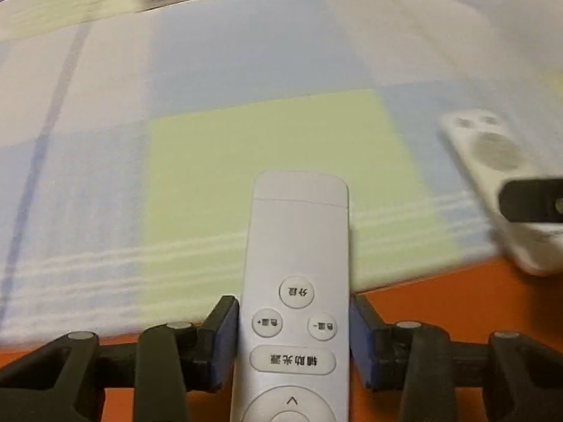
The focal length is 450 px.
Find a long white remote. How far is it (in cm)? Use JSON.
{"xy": [292, 372], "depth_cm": 13.4}
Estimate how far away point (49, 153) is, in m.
0.248
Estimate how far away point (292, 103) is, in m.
0.277
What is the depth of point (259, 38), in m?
0.333
